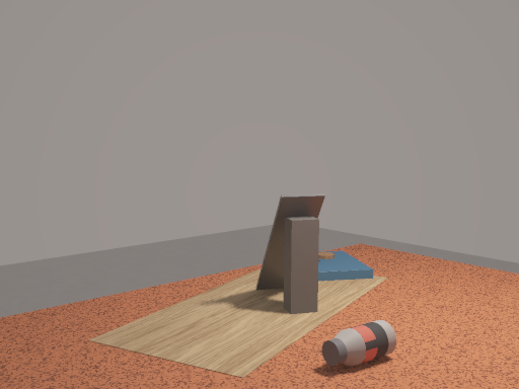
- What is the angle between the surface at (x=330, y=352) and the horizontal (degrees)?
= 90
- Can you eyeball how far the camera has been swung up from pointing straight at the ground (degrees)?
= 83
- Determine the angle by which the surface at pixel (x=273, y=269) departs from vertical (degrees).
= 37
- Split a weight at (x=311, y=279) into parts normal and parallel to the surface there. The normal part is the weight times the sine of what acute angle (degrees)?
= 0
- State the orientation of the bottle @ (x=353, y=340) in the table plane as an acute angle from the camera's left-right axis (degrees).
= 37
